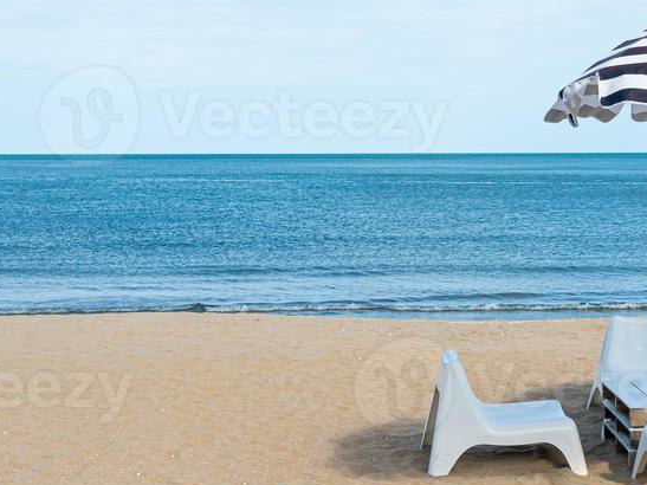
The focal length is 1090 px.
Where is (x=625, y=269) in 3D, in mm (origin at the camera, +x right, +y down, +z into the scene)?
(7334, 678, 25870)

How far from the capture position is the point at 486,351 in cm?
1198

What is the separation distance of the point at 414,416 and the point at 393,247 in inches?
912

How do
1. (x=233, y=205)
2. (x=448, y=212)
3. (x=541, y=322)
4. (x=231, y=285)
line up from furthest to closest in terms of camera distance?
(x=233, y=205), (x=448, y=212), (x=231, y=285), (x=541, y=322)

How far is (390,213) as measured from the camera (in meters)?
47.6

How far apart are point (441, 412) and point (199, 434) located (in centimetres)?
234

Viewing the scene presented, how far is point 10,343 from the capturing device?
1350 centimetres

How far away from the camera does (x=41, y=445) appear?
28.2 ft

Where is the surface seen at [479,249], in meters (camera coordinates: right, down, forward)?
(4.59, 0.20, 31.65)

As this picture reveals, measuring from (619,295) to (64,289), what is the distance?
11.7 meters

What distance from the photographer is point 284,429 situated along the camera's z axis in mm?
8793

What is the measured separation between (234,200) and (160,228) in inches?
818

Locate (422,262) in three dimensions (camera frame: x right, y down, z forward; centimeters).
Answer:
(261, 50, 2825)

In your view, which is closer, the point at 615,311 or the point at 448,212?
the point at 615,311

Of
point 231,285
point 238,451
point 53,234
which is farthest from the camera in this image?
point 53,234

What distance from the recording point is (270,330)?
14.0 metres

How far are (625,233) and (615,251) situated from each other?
6.53m

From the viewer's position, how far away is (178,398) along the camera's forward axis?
10016mm

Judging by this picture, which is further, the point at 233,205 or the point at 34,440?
the point at 233,205

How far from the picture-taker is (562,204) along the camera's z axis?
54017 millimetres

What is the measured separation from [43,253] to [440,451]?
2691cm

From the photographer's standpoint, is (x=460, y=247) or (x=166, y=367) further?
(x=460, y=247)

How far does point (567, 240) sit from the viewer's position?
3396cm
